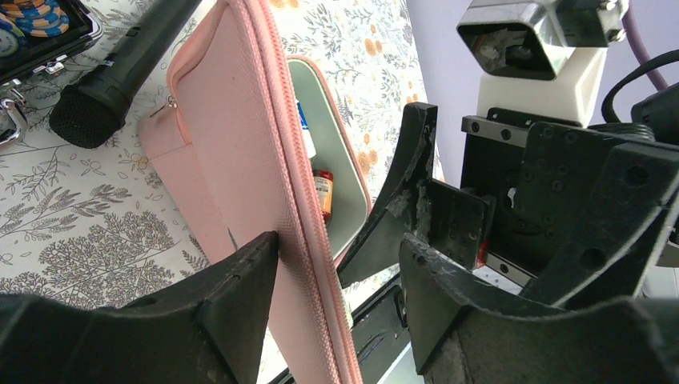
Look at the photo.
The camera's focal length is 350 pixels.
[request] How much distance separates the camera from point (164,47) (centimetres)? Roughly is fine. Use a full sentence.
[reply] Point (164,47) is at a depth of 35 centimetres.
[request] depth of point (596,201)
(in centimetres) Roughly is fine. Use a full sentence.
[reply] In this image, the depth of point (596,201) is roughly 13 centimetres.
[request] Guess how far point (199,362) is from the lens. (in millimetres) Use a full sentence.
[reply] From the lens, point (199,362) is about 69 millimetres away.
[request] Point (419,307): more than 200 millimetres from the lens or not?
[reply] No.
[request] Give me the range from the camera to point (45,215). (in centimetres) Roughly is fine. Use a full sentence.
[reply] The range from the camera to point (45,215) is 29 centimetres.
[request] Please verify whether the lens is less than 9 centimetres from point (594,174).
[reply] No.
